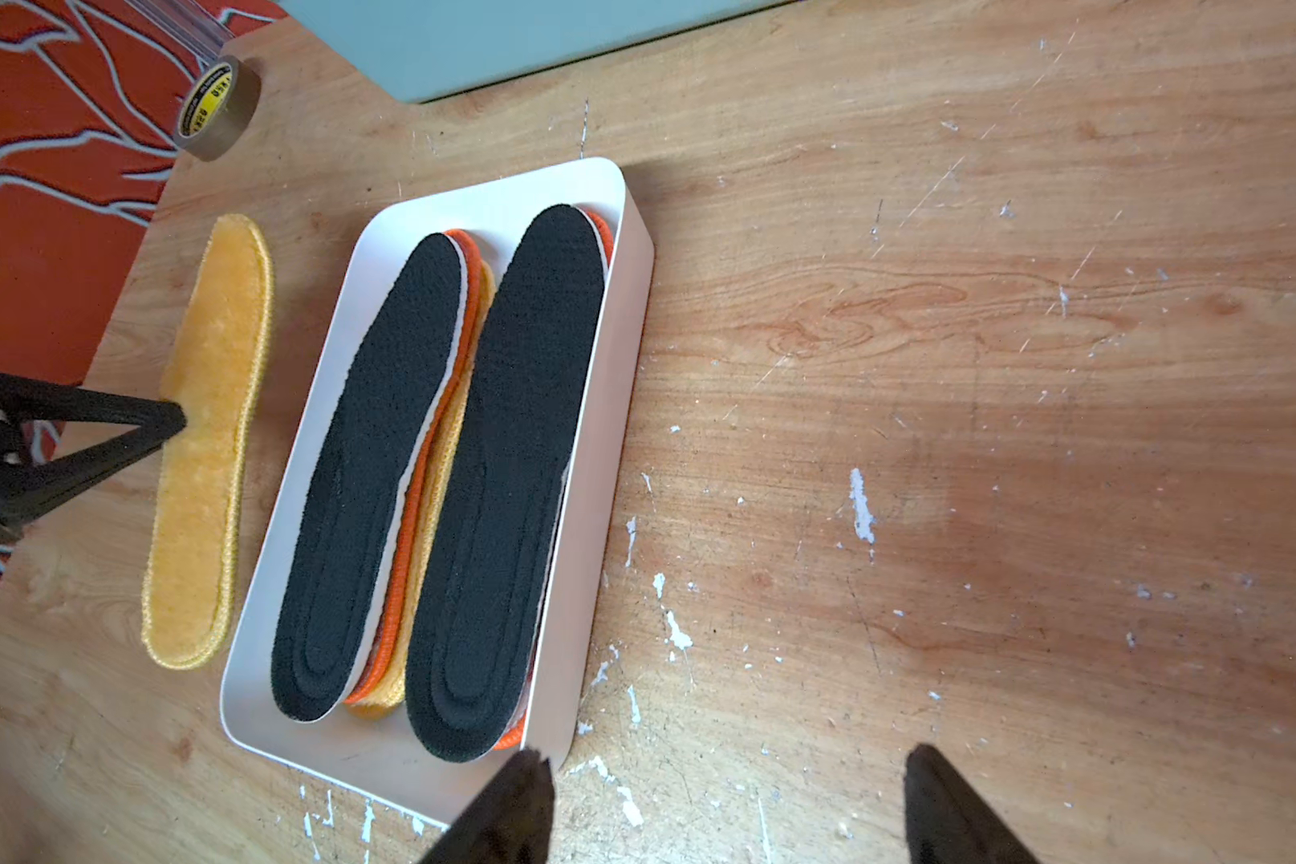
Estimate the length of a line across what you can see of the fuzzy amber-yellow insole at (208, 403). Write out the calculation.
Physical size ≈ 24.7 cm
Edge pixels: (173, 667), (234, 214)
Size in pixels = √((234 − 173)² + (667 − 214)²) = 457 px
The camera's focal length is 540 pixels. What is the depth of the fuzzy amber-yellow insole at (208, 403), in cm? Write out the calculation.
Distance = focal length × physical size / size in pixels = 540 × 24.7 / 457 = 29.2 cm
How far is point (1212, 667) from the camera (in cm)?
16.2
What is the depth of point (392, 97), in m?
0.43
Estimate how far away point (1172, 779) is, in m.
0.16
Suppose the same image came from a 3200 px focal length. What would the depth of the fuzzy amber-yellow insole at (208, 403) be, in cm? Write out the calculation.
Distance = focal length × physical size / size in pixels = 3200 × 24.7 / 457 = 173.0 cm
